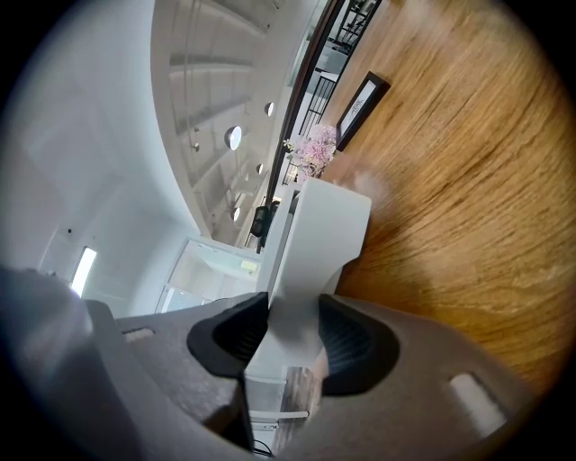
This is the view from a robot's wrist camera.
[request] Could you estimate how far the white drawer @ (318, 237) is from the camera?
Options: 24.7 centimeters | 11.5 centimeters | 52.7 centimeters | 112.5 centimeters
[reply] 11.5 centimeters
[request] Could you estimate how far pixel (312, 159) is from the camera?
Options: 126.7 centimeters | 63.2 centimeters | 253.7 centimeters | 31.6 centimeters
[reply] 31.6 centimeters
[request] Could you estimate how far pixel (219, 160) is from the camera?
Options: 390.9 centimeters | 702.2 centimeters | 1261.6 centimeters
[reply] 390.9 centimeters
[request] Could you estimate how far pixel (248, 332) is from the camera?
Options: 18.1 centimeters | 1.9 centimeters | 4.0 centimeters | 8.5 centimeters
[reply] 8.5 centimeters
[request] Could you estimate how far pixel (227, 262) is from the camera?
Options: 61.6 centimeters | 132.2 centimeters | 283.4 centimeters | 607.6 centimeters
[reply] 283.4 centimeters
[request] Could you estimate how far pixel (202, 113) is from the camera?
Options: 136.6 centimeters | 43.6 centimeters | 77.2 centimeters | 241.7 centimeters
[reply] 241.7 centimeters
